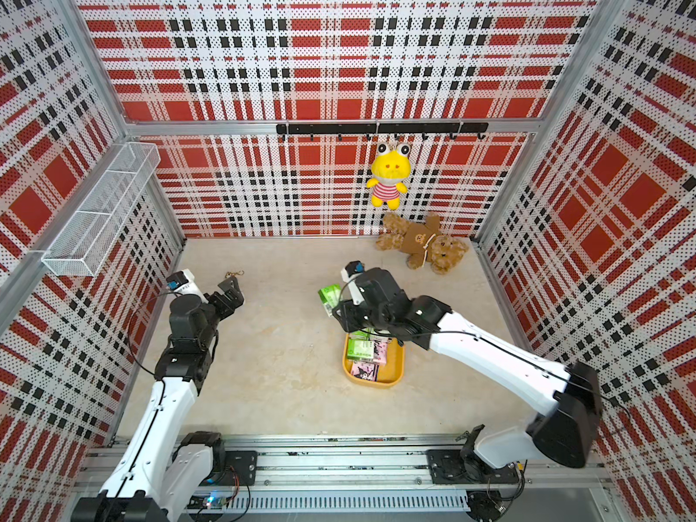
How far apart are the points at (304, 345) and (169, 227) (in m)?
0.679
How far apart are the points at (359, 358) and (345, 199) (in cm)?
57.8
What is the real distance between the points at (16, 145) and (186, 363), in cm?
52.4
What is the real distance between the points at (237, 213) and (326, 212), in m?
0.338
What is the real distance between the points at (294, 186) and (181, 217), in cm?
45.6
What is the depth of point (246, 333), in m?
0.981
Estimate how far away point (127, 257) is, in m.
0.952
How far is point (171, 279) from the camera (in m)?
0.671
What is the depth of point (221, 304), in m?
0.698
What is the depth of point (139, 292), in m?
1.010
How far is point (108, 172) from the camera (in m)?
0.803
